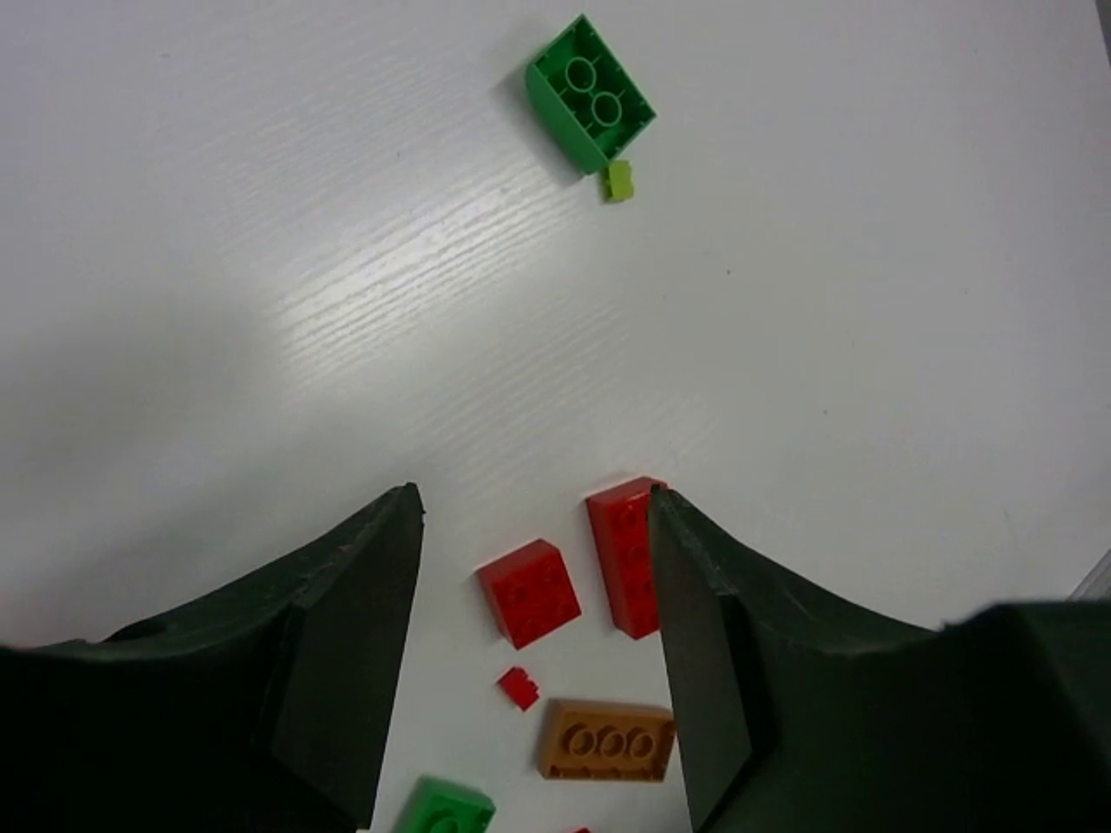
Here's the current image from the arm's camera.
Going from the top of the image toward the bottom, which do you get to later: the green brick at (592, 108) or the red plastic brick at (530, 594)? the red plastic brick
If the photo is trimmed a little at a time from the top, which of the orange-brown plastic brick at (592, 741) or the small yellow-green lego at (618, 172) gets cut off first? the small yellow-green lego
